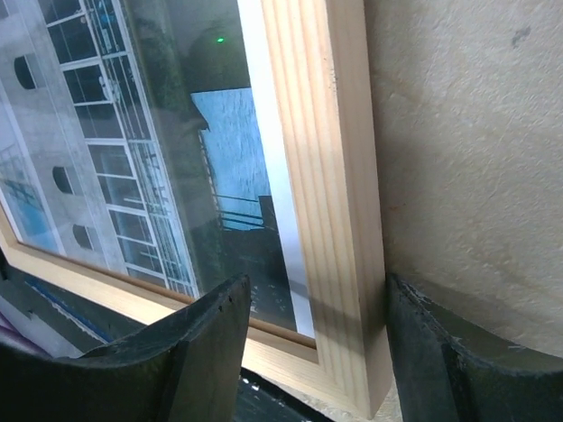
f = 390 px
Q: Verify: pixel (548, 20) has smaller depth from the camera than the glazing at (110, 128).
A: yes
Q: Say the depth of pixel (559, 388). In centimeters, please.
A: 4.0 cm
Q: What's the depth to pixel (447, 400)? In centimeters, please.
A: 6.7 cm
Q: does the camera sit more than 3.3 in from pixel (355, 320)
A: yes
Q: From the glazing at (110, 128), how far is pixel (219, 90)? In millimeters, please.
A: 81 mm
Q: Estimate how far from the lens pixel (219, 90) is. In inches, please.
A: 5.8 in
